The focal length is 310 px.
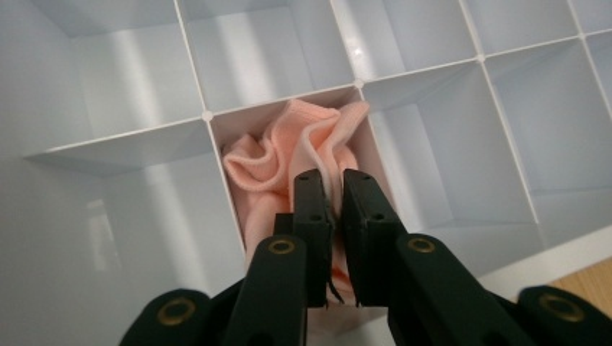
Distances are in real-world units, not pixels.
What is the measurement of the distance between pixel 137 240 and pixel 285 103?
0.105m

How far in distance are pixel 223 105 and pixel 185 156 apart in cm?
3.3

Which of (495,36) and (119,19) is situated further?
(495,36)

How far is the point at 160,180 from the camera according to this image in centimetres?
15.6

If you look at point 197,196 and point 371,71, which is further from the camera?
point 371,71

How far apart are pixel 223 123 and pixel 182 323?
7.8 centimetres

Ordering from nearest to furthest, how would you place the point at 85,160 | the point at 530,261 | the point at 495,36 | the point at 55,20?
the point at 530,261 < the point at 85,160 < the point at 55,20 < the point at 495,36

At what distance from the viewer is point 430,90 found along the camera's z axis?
0.165m

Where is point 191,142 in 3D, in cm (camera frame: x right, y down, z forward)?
(-4.8, -1.3, 13.3)

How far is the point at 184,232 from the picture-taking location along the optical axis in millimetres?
155

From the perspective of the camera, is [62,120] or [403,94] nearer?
[62,120]

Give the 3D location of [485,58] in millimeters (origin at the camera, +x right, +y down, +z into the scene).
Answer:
(81, -51, 140)

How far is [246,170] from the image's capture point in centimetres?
10.6

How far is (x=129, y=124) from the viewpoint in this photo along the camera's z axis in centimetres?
15.7

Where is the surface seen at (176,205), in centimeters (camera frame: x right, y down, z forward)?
(-6.4, 1.6, 15.6)

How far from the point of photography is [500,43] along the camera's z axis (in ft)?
0.612

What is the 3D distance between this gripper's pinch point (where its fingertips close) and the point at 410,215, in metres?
0.082

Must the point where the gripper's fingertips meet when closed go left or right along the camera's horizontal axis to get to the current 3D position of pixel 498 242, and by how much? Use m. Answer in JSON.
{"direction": "right", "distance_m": 0.066}

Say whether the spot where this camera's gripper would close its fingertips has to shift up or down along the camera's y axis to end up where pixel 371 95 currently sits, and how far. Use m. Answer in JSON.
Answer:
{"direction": "up", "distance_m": 0.042}

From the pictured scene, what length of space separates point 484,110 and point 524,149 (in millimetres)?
71

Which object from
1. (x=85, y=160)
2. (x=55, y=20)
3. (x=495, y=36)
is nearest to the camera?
(x=85, y=160)

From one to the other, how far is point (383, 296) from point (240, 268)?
3.85 inches

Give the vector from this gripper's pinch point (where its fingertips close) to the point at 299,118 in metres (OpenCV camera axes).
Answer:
(-0.011, -0.025, -0.007)

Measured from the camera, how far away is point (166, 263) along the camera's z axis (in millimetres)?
153

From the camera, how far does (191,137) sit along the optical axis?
0.421 feet

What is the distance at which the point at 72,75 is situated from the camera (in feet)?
0.491

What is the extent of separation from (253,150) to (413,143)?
0.104 meters
